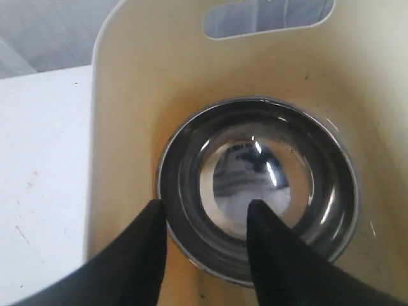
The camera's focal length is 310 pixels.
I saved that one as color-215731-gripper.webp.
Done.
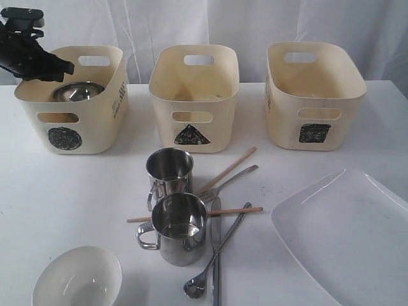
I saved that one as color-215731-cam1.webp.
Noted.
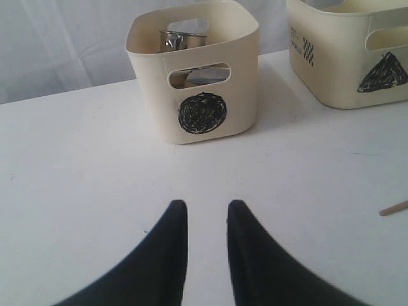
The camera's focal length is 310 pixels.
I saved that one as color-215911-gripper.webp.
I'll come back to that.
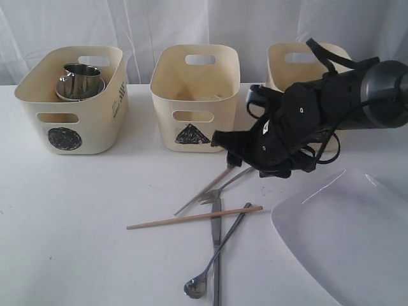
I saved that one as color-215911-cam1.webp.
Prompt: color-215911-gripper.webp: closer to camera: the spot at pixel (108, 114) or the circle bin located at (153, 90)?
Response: the circle bin located at (153, 90)

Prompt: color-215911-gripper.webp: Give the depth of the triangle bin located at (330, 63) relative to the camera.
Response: 0.450 meters

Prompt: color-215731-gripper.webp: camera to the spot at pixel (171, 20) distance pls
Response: 0.169 meters

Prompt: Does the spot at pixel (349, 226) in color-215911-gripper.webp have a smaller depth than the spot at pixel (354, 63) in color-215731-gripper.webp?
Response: no

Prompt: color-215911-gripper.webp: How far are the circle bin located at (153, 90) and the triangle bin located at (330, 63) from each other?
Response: 0.254 meters

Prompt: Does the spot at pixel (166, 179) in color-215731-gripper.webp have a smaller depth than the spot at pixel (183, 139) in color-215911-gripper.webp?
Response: yes

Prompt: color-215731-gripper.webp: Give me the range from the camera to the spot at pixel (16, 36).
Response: 0.353 meters

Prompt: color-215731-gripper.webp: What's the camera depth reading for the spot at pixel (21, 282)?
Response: 0.241 meters

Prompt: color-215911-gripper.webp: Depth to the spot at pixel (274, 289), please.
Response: 0.069 meters

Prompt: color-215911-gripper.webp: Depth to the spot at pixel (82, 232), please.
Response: 0.355 meters

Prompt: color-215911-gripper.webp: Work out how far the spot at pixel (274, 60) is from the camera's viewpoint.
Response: 0.693 meters

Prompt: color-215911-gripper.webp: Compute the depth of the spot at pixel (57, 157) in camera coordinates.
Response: 0.496 meters

